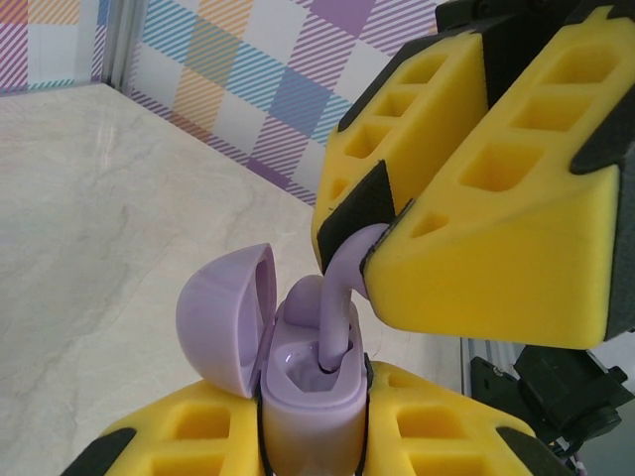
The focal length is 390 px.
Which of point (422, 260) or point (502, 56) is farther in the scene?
point (502, 56)

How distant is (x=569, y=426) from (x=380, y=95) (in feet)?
1.290

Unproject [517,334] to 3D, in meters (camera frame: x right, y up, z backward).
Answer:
(0.035, -0.016, -0.066)

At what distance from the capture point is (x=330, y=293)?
7.7 cm

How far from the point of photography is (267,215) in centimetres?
57.7

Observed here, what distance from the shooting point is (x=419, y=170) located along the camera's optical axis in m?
0.088

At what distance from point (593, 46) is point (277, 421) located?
0.275ft

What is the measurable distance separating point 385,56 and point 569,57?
0.587m

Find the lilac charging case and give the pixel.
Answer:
(308, 392)

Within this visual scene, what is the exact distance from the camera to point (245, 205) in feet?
1.875

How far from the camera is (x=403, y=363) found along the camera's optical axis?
461 millimetres

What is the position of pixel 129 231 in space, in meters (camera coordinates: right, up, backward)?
(-0.203, 0.009, -0.431)

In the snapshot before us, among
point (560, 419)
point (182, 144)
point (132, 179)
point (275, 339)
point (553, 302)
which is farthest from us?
point (182, 144)

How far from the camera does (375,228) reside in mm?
74

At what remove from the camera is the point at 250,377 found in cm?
7.4

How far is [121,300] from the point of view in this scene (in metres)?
0.360

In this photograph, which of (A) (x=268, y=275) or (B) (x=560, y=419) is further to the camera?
(B) (x=560, y=419)
